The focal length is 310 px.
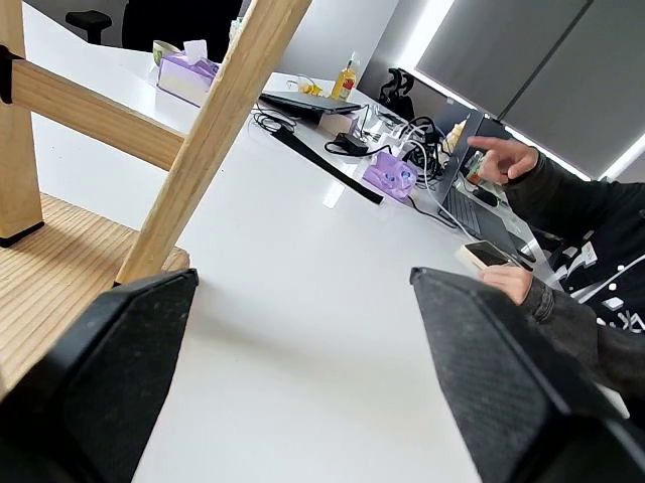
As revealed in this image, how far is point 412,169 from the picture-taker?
2.115 ft

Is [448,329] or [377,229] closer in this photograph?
[448,329]

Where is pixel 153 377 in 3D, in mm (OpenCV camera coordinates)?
(-40, 30, 76)

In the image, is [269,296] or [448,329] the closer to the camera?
[448,329]

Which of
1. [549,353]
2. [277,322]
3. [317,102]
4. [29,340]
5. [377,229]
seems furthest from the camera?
[317,102]

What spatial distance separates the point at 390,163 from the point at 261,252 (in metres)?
0.429

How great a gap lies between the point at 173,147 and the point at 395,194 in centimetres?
54.6

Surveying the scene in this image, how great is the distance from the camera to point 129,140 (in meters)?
0.182

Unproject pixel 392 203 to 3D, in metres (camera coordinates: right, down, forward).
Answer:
(0.155, -0.113, 0.630)

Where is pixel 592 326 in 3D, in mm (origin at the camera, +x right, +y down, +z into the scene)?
(385, 95, 427)

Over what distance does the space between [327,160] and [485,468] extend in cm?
63.4

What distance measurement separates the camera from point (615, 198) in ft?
2.129

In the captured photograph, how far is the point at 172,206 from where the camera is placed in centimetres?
17.1

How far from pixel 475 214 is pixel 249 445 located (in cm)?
78.8

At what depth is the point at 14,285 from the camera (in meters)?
0.181

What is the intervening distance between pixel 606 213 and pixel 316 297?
717mm

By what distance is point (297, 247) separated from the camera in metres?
0.377

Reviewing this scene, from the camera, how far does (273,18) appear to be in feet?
0.438

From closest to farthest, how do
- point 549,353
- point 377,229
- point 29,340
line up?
1. point 549,353
2. point 29,340
3. point 377,229

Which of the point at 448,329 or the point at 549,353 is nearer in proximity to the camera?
the point at 549,353

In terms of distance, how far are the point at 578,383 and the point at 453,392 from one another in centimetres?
3.1

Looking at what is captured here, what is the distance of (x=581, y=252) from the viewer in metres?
0.671

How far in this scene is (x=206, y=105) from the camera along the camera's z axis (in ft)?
0.493
